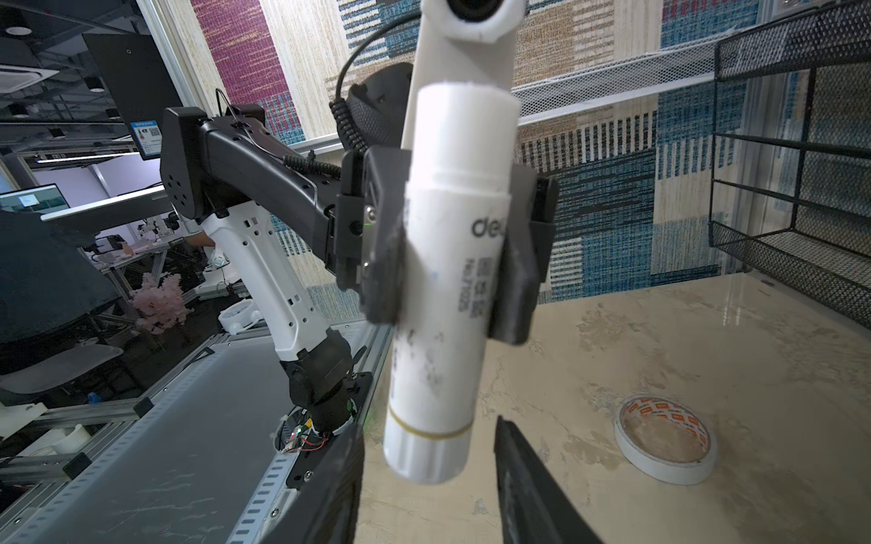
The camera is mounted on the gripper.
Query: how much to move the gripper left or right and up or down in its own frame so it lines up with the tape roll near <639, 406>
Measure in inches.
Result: 10.3 to the right, 8.9 down
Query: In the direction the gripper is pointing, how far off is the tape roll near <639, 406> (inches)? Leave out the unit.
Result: 8.0
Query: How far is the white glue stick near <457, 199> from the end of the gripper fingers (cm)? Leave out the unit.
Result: 7.1
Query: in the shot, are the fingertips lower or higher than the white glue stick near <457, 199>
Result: lower
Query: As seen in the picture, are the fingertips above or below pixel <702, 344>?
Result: below
